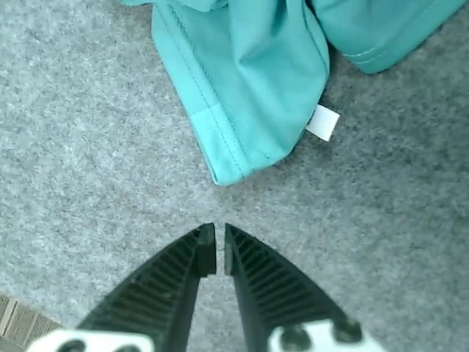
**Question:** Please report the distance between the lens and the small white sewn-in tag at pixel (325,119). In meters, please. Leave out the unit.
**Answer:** 0.154

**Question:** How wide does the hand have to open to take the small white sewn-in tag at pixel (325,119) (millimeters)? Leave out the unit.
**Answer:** 12

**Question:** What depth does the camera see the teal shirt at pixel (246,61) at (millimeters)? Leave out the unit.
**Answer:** 150

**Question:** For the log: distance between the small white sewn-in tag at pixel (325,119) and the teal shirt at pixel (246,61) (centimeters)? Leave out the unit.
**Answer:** 4.5

